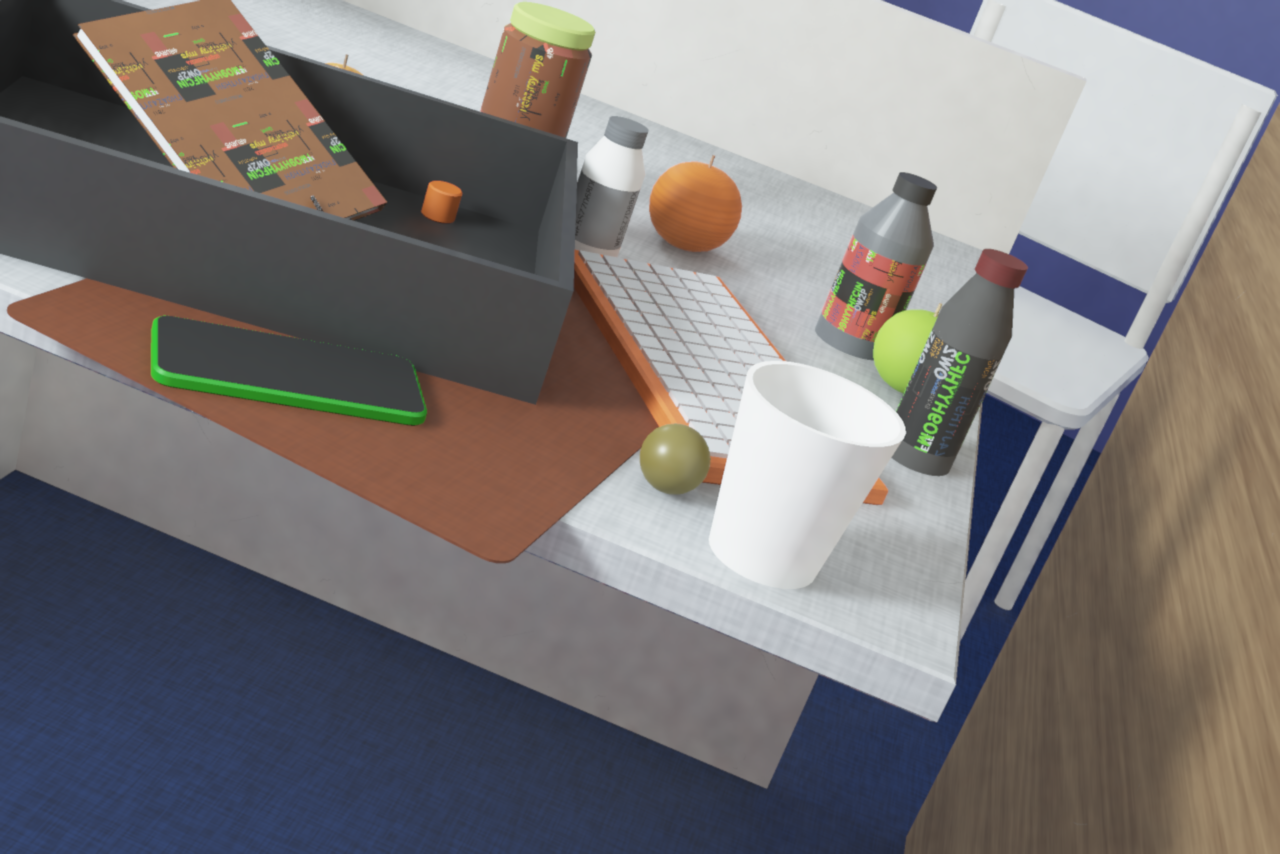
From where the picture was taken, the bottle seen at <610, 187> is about 115.2 cm away.
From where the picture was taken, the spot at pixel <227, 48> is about 105.0 cm away.
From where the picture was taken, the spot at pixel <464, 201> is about 118.4 cm away.
